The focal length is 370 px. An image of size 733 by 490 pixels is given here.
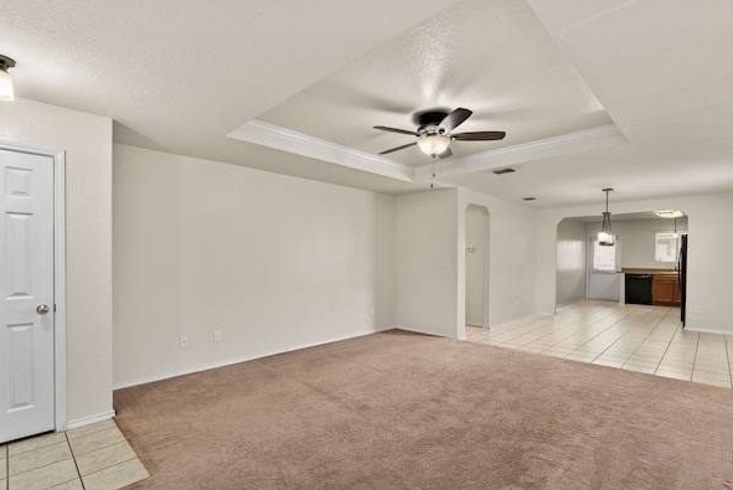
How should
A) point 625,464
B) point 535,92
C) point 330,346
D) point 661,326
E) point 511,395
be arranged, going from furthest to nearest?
point 661,326 → point 330,346 → point 511,395 → point 535,92 → point 625,464

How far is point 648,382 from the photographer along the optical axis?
12.8 ft

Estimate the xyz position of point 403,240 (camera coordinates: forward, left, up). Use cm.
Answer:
(656, -65, 8)

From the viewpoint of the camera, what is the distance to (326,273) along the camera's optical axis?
5552 millimetres

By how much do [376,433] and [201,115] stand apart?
280cm

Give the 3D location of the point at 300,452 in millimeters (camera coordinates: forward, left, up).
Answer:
(2495, 444, -1400)

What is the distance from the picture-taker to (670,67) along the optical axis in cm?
214

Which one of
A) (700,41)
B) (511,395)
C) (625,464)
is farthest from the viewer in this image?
(511,395)

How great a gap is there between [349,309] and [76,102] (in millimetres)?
4209

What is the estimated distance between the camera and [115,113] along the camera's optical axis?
9.50 feet

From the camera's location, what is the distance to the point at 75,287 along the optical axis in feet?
9.36

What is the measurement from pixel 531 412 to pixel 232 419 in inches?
98.0

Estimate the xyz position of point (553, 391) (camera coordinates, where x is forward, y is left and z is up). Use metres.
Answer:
(3.65, -1.84, -1.44)

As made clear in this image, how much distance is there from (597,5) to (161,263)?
4109 mm

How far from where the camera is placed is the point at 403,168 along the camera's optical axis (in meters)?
5.31

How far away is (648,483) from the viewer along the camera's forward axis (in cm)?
218

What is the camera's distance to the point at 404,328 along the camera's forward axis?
21.4ft

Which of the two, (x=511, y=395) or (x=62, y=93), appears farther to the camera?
(x=511, y=395)

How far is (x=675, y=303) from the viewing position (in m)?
9.58

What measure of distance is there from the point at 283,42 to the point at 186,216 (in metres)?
2.76

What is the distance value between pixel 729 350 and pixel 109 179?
7802 millimetres

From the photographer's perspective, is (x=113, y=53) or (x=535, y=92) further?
(x=535, y=92)

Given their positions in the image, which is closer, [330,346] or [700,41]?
[700,41]
